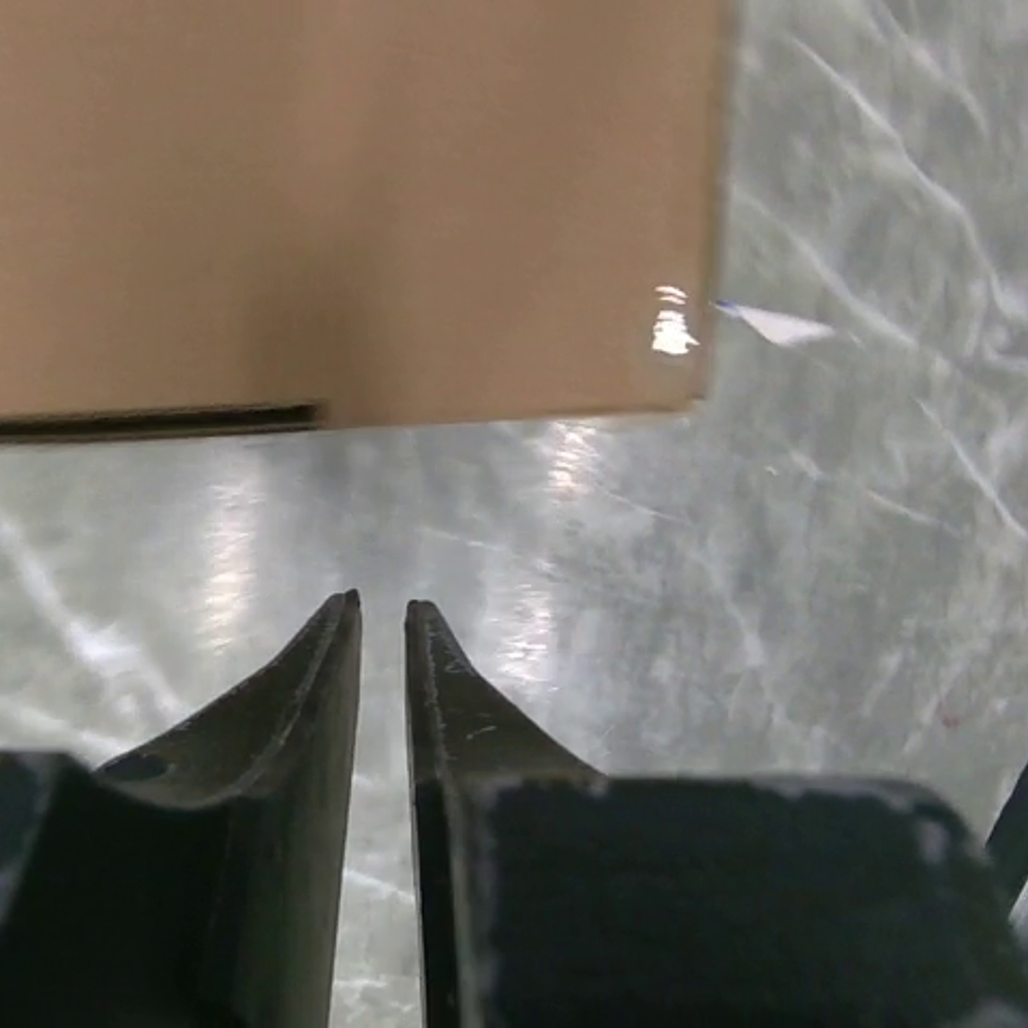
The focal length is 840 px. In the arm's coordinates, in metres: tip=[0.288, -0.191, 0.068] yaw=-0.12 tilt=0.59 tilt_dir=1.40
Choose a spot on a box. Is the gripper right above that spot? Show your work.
Box: pixel (31, 219)
Going straight down, the gripper lands at: (387, 521)
Error right in the picture: about -0.050 m
Error up in the picture: about 0.067 m
Picture right, in the arm's axes = (cos(yaw), sin(yaw)) = (cos(-0.12), sin(-0.12)) = (0.993, -0.120)
Picture up, in the arm's axes = (-sin(yaw), cos(yaw)) = (0.120, 0.993)
Move = error right * picture right + error up * picture up = -0.050 * (0.993, -0.120) + 0.067 * (0.120, 0.993) = (-0.042, 0.073) m
New position = tip + move = (0.288, -0.191) + (-0.042, 0.073) = (0.246, -0.118) m
Distance to move = sqrt((-0.042)^2 + 0.073^2) = 0.084 m
Lined up (within 0.02 m)? 0.084 >= 0.02, so no
